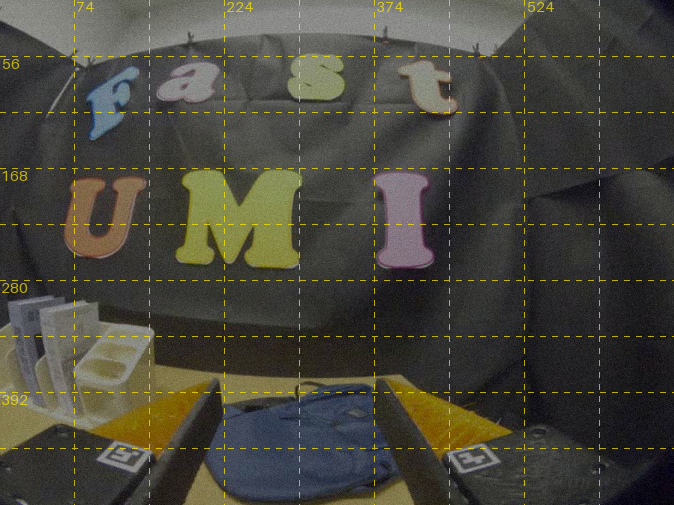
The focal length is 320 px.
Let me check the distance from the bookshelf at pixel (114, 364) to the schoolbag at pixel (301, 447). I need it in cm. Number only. 34.3
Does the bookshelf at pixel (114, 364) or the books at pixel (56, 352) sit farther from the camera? bookshelf
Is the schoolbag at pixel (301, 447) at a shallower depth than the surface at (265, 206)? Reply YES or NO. YES.
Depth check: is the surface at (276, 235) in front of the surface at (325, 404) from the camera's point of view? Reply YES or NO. NO.
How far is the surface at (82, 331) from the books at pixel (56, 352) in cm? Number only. 10.2
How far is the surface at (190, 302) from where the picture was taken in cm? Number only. 77.7
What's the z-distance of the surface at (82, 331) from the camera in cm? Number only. 40.2
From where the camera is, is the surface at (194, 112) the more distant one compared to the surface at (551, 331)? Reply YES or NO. YES.
